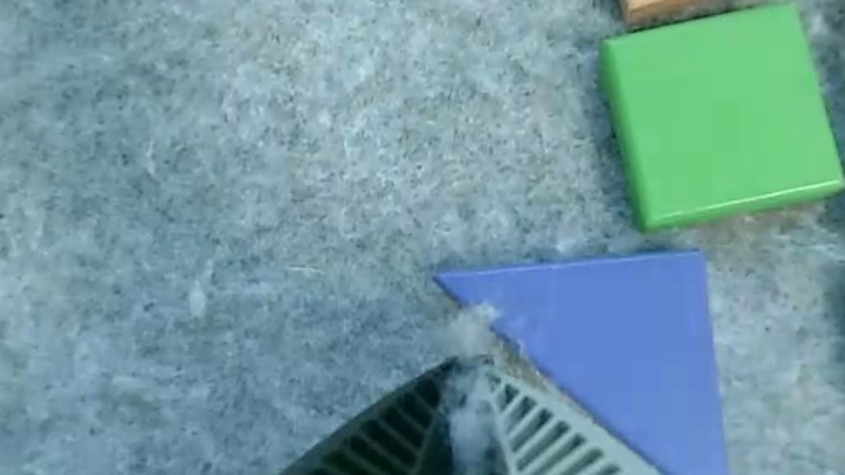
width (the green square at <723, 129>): 3.5 centimetres
